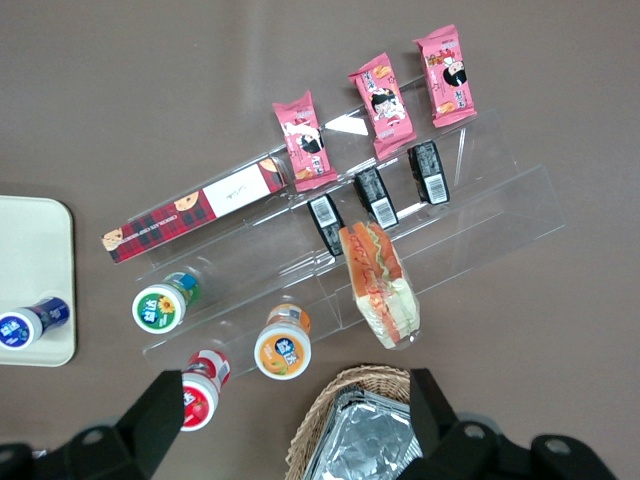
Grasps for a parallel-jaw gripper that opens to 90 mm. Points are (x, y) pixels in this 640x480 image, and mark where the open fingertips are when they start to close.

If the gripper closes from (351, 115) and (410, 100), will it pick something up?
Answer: Yes

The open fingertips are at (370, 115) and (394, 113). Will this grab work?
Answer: No

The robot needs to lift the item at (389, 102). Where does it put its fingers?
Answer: [[352, 116], [409, 100]]

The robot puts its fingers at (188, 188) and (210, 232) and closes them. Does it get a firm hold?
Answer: Yes

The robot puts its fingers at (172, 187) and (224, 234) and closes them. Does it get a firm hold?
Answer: Yes

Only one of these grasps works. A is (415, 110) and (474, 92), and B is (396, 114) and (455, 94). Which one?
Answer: A

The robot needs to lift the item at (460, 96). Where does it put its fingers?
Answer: [[408, 79], [471, 81]]

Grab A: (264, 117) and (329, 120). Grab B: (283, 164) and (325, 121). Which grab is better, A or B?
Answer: A

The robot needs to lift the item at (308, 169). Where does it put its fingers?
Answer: [[273, 135], [335, 146]]

